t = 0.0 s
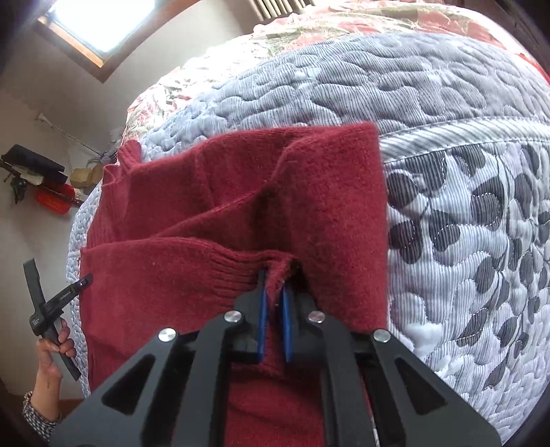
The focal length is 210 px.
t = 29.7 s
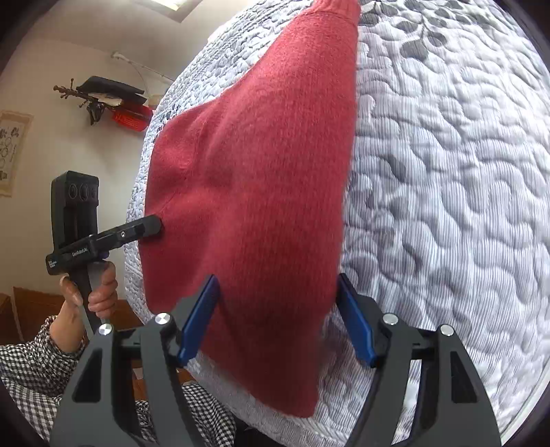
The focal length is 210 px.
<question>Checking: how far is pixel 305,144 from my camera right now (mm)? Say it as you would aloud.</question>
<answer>eighty-six millimetres</answer>
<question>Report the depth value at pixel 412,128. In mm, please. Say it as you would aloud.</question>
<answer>ninety-five millimetres</answer>
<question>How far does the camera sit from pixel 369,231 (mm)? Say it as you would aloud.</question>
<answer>one hundred twelve millimetres</answer>
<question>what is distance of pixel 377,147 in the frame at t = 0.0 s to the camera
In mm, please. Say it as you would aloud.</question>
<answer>eighty millimetres</answer>
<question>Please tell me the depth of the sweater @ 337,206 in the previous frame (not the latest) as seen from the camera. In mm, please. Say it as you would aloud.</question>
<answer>eighty millimetres</answer>
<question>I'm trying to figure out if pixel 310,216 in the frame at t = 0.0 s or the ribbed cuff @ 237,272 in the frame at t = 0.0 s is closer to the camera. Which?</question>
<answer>pixel 310,216 in the frame at t = 0.0 s</answer>
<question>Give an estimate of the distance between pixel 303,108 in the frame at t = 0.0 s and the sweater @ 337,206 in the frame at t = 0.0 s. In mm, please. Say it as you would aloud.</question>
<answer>seventy-eight millimetres</answer>
